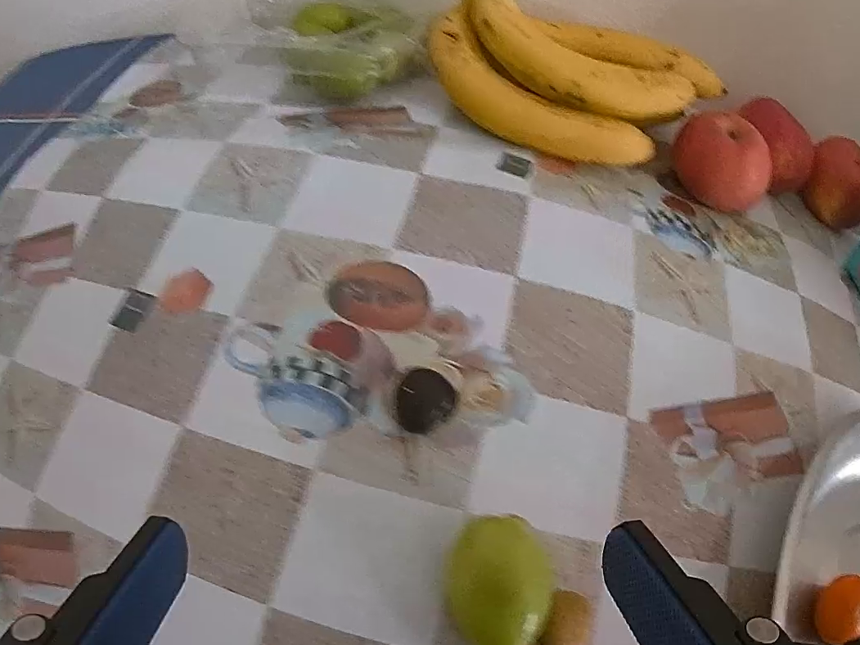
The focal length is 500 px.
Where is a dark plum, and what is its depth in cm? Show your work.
Position in the image: (424, 401)
Opposite edges: (398, 425), (445, 378)
Apparent span = √((445 - 398)² + (425 - 378)²) = 66 px
Actual span ≈ 2.7 cm
Distance from the camera = focal length × actual span / apparent span = 500 × 2.7 / 66 = 20.5 cm
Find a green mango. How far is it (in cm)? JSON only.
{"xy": [499, 588], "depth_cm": 15.5}
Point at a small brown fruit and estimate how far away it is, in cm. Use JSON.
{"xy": [571, 620], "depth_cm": 16.2}
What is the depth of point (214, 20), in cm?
33.3
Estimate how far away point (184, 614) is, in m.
0.179
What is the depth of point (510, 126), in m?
0.287
